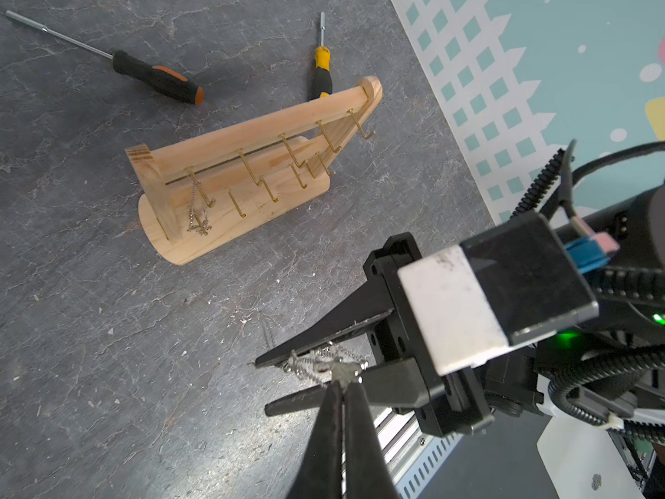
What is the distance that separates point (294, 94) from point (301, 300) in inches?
11.99

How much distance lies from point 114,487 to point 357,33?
70.6 cm

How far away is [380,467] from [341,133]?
0.314 m

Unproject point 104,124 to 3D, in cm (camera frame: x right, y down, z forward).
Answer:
(-26.8, -13.9, 35.0)

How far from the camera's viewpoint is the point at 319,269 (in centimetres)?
43.4

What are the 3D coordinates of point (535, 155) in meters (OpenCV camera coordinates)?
(0.402, -0.174, 0.555)

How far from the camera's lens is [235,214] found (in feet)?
1.259

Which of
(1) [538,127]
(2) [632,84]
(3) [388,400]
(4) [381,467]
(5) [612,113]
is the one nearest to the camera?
(4) [381,467]

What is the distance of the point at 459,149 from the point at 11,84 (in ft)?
2.240

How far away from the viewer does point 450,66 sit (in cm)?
61.7

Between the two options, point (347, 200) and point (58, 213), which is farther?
point (347, 200)

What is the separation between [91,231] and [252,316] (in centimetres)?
19.7

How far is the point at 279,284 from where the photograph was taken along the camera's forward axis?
406mm

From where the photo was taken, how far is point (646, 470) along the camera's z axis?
0.688 m

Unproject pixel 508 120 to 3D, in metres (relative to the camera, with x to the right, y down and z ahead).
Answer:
(0.356, -0.243, 0.566)

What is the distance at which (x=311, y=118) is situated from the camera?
0.844 ft

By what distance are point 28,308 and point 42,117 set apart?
0.193 m

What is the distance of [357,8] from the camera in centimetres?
55.6

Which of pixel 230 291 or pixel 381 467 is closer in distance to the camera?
pixel 381 467

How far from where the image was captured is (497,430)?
1.709 feet

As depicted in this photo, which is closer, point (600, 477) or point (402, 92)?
point (402, 92)

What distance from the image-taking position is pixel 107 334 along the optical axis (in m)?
0.322

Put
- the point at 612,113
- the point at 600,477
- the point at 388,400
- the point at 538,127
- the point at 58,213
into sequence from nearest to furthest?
the point at 388,400
the point at 58,213
the point at 612,113
the point at 538,127
the point at 600,477
